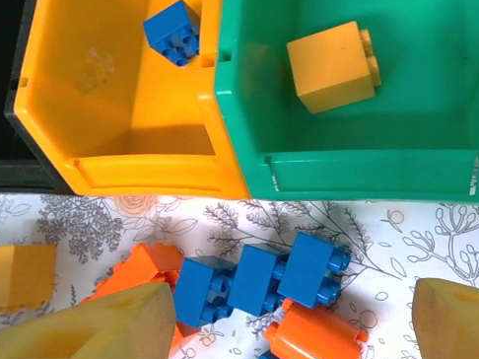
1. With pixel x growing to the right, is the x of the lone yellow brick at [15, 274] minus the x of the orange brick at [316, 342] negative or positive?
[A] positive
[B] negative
B
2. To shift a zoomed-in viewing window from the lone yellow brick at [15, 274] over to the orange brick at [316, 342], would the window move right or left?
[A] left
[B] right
B
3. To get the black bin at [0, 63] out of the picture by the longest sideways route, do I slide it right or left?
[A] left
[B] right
B
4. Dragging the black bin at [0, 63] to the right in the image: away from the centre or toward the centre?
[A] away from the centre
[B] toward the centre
B
